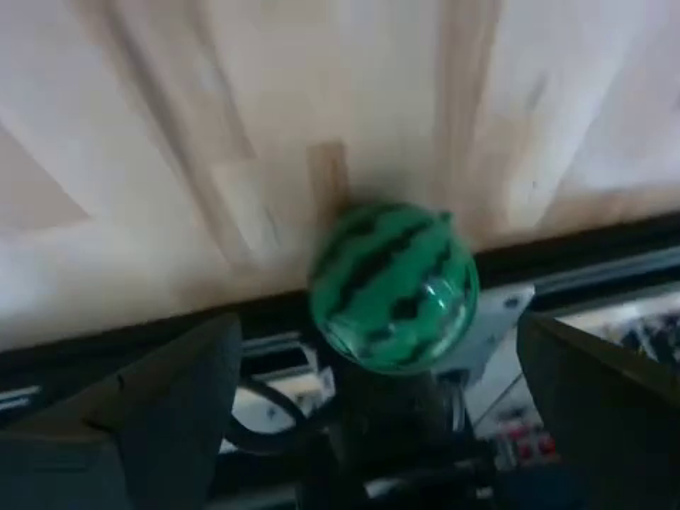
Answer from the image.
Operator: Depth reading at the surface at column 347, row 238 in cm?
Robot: roughly 15.6 centimeters
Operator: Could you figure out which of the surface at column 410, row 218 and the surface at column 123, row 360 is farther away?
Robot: the surface at column 123, row 360
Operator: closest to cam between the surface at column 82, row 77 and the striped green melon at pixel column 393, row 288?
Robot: the surface at column 82, row 77
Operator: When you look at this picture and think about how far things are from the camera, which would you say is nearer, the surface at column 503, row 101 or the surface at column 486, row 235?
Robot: the surface at column 503, row 101
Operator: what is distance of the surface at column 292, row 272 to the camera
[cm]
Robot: roughly 21.2 centimeters
